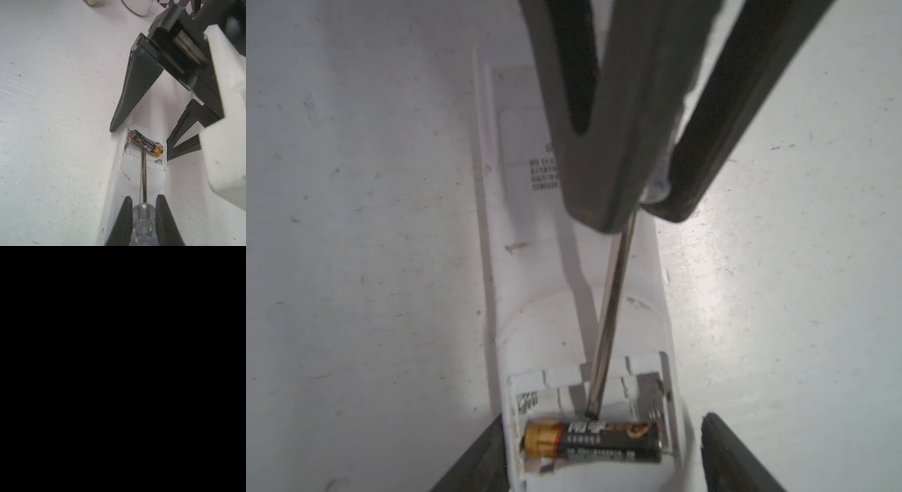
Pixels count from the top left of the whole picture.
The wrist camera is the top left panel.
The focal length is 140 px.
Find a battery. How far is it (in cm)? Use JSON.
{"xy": [145, 147], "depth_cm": 14.1}
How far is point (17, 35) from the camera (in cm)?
15.0
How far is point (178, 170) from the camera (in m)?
0.184
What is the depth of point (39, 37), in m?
0.162
